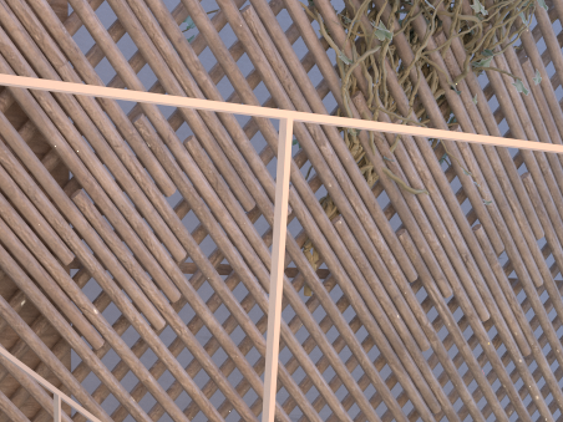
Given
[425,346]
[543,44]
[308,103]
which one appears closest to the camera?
[308,103]

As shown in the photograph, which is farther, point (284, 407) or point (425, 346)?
point (425, 346)

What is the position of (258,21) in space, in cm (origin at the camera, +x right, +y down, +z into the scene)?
(-6, -42, 293)

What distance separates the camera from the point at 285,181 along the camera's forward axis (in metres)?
1.32

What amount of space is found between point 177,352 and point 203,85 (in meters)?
0.63

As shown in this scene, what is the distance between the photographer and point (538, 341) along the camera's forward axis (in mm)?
3711

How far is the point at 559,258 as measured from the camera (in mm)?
3644

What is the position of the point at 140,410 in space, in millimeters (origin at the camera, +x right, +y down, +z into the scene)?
(-365, 475, 2716)

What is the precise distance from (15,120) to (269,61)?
679mm

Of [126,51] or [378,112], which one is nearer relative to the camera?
[378,112]

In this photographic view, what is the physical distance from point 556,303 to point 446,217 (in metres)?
0.60

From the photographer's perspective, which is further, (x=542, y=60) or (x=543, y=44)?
(x=543, y=44)

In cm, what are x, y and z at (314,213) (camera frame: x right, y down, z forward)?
(9, 1, 305)

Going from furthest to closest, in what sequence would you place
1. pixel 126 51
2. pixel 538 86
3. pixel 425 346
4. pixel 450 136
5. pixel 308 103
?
pixel 126 51
pixel 538 86
pixel 425 346
pixel 308 103
pixel 450 136

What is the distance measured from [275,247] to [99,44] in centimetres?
148

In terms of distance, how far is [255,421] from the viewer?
293 cm

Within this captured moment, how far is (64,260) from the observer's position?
8.55 ft

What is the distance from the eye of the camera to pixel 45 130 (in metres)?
2.59

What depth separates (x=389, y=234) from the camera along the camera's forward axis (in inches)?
126

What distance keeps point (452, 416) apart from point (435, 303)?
37 cm

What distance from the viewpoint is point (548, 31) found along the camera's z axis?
354cm

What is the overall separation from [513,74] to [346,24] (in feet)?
2.05

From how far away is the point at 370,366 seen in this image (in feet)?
10.4
